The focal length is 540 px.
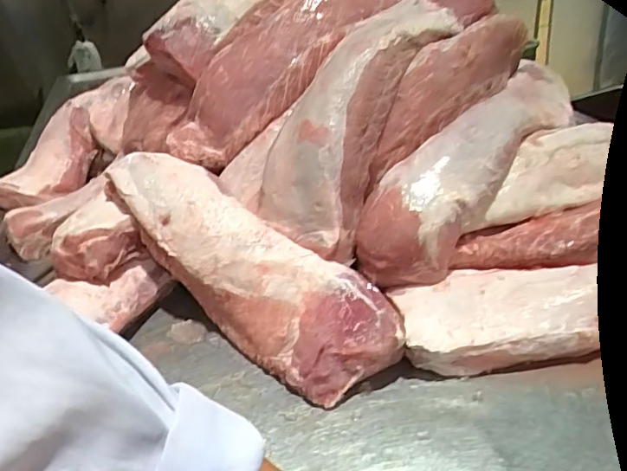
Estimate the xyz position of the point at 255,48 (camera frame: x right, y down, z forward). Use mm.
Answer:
(-82, -262, 757)

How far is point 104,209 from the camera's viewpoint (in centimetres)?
73.0

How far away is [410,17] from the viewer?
0.749 m

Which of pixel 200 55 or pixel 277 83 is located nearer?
pixel 277 83

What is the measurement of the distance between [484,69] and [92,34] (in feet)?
6.351

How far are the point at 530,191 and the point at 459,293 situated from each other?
175 mm

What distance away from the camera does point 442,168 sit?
0.637m

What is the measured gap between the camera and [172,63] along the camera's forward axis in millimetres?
827

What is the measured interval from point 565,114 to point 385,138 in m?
0.307

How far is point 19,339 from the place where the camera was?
247 millimetres

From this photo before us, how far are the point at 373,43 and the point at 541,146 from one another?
0.256m

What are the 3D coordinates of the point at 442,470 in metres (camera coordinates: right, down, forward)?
(0.117, 0.213, 0.488)

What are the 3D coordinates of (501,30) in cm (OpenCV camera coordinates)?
(26.0, -28.3, 74.5)

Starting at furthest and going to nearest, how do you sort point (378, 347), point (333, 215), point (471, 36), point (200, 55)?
1. point (200, 55)
2. point (471, 36)
3. point (333, 215)
4. point (378, 347)

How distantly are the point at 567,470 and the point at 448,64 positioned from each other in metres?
0.484

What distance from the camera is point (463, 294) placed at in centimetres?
60.6

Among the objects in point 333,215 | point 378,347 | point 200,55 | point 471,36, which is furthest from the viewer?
point 200,55

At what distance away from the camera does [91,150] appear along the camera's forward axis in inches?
42.07

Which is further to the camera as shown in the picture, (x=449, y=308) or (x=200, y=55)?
(x=200, y=55)

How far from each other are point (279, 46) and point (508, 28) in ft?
1.049

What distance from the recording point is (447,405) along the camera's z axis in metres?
0.548

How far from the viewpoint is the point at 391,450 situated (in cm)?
50.9

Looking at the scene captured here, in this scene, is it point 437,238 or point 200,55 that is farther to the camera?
point 200,55
